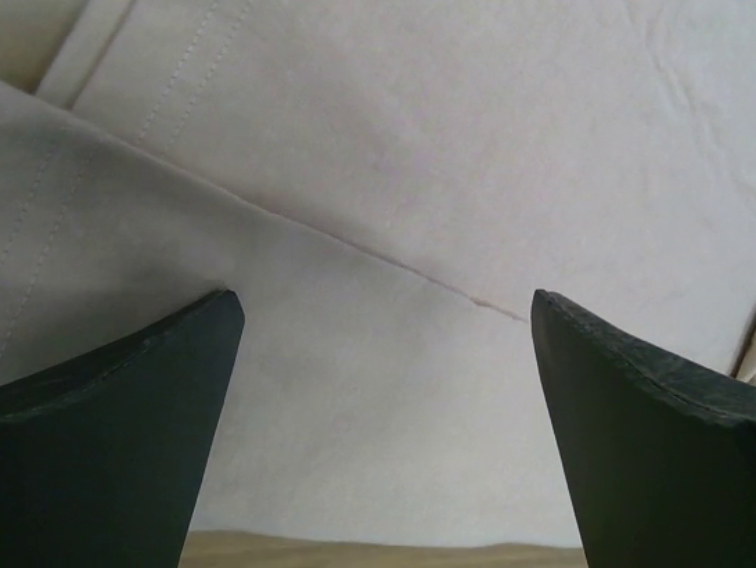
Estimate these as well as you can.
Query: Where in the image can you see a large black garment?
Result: Not in frame
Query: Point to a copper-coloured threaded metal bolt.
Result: Not visible
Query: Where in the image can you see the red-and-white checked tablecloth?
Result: Can't see any red-and-white checked tablecloth
